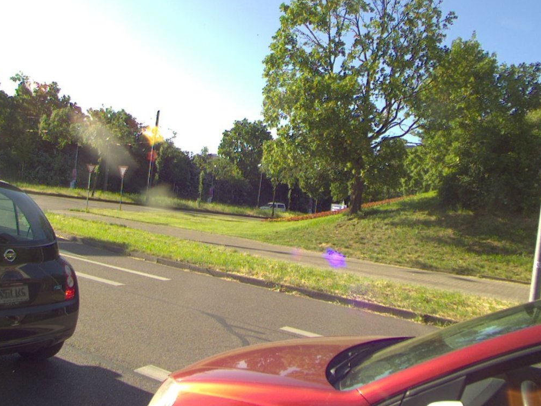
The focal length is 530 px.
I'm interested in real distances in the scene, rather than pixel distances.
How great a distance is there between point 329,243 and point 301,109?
16.7ft

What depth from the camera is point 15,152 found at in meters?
70.4

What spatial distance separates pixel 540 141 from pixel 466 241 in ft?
16.7

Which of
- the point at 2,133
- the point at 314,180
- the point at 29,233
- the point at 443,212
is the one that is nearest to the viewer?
the point at 29,233

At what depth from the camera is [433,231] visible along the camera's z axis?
20.6 meters

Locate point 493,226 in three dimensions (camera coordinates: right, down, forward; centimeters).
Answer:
(800, 81, 2011)

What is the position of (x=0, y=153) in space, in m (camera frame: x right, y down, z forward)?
(-36.19, -6.39, 68.58)

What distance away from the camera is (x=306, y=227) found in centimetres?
2549

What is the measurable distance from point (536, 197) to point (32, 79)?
70831mm

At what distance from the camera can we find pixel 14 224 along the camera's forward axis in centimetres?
387

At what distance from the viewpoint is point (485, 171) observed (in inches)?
856

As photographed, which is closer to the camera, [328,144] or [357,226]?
[328,144]

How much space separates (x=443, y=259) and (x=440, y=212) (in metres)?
5.11

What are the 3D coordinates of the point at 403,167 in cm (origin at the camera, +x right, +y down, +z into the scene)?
(496, -128, 2065)

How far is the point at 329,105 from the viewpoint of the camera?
64.9 ft

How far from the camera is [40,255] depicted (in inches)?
158

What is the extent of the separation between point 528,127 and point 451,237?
278 inches

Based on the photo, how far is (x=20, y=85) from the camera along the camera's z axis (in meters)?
71.6

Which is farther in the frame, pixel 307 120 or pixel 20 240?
pixel 307 120

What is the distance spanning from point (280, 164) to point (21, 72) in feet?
197

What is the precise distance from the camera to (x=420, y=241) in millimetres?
19772

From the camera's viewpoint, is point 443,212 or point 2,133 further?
point 2,133

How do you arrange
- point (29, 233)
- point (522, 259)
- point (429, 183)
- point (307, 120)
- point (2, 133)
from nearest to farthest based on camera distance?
point (29, 233) < point (522, 259) < point (307, 120) < point (429, 183) < point (2, 133)
